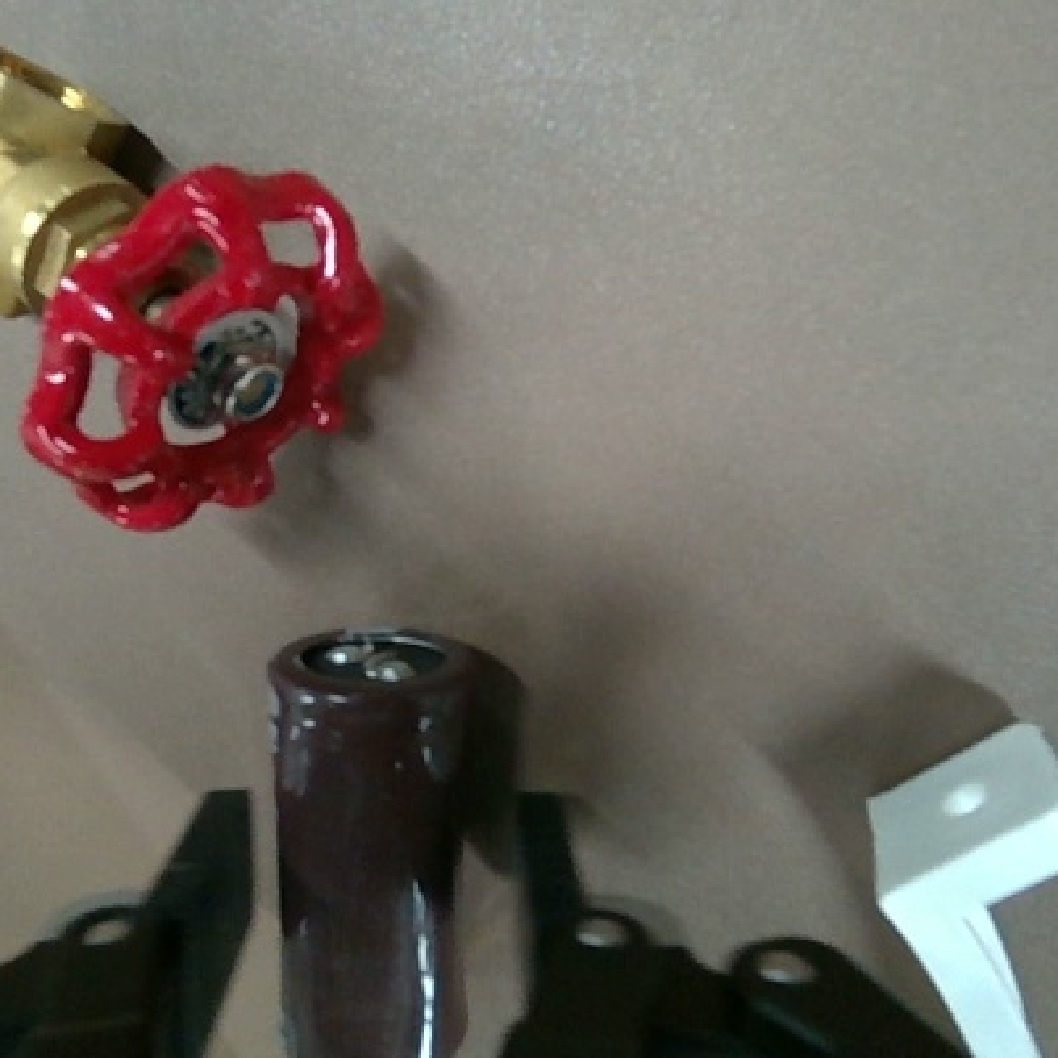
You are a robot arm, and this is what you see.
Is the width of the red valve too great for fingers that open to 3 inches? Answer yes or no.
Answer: No.
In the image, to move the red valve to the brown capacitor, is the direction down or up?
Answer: down
